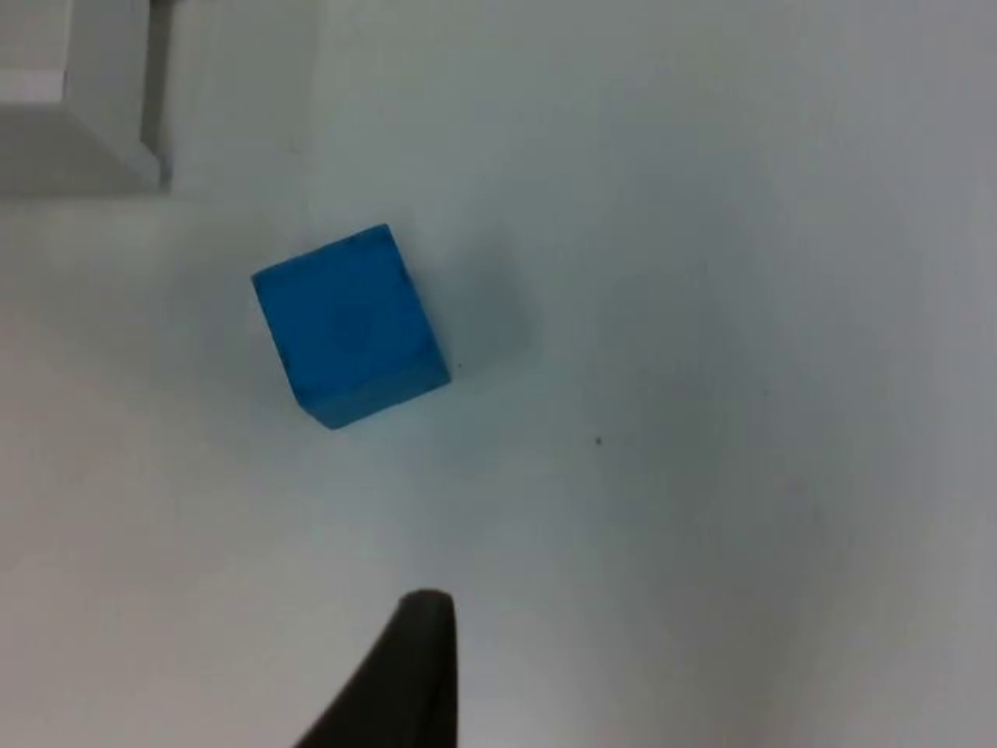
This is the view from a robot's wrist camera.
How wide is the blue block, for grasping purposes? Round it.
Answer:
Around 2 in across.
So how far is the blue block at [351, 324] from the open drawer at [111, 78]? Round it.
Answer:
I'd say 5 in.
